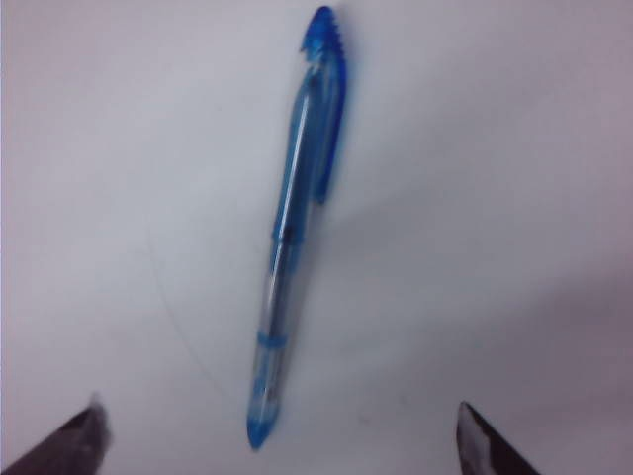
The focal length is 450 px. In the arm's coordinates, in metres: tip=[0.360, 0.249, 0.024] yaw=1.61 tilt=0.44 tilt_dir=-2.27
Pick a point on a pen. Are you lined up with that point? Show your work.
Pen: at (315, 121)
Where the gripper would land: (361, 298)
Gap right in the picture ~ -0.014 m
Gap up in the picture ~ 0.060 m
Picture right, in the arm's axes = (cos(yaw), sin(yaw)) = (cos(1.61), sin(1.61)) = (-0.039, 0.999)
Picture up, in the arm's axes = (-sin(yaw), cos(yaw)) = (-0.999, -0.039)
Move = gap right * picture right + gap up * picture up = -0.014 * (-0.039, 0.999) + 0.060 * (-0.999, -0.039) = (-0.059, -0.016) m
Target = tip + move = (0.360, 0.249) + (-0.059, -0.016) = (0.301, 0.233) m
Distance to move = sqrt((-0.059)**2 + (-0.016)**2) = 0.061 m
Lined up (within 0.02 m)? 0.061 >= 0.02, so no
